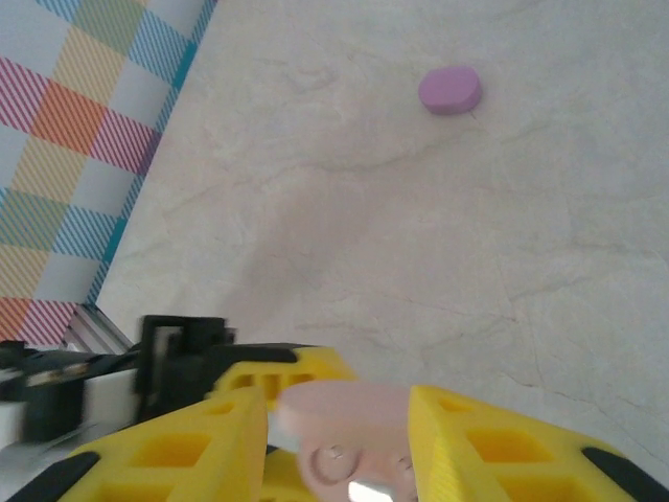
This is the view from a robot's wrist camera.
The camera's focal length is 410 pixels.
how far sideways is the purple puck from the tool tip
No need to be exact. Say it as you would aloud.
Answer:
Right by one hundred fourteen millimetres
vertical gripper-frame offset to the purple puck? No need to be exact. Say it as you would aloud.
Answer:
Up by thirty-seven millimetres
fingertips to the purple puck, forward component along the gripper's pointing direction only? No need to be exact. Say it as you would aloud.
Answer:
Three hundred fifty-nine millimetres
